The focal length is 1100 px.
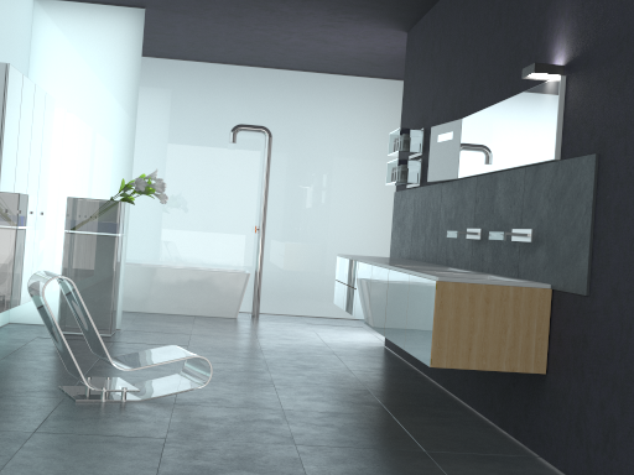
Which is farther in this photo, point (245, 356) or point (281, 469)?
point (245, 356)

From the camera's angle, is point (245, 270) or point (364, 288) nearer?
point (364, 288)

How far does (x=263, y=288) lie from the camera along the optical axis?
16900mm

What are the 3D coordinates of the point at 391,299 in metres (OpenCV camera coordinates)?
(0.57, 0.47, 8.31)

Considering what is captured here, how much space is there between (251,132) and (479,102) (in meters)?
8.09

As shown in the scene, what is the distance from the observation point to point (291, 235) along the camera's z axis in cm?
1692

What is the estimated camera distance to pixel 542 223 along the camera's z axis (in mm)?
7030

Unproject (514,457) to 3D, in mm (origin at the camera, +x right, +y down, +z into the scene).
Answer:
(1228, 1366, 6799)

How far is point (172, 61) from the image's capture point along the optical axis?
16.7 meters

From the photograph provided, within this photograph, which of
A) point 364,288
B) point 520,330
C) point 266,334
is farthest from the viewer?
point 266,334

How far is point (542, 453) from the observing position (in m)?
6.76

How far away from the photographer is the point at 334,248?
1698cm

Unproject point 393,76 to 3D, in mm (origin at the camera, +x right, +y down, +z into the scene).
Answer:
(1169, -2478, 16762)

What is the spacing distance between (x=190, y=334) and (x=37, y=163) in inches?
109

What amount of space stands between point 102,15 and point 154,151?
4079 mm

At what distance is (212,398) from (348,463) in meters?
2.22

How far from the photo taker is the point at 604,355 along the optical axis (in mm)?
5810

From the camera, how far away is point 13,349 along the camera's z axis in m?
10.4

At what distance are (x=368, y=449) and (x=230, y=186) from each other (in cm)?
1046

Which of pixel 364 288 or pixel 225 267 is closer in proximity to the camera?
pixel 364 288

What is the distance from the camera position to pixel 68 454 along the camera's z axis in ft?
19.8

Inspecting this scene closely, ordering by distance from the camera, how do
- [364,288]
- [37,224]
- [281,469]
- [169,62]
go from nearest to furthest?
[281,469]
[364,288]
[37,224]
[169,62]

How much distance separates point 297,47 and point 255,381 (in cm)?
668
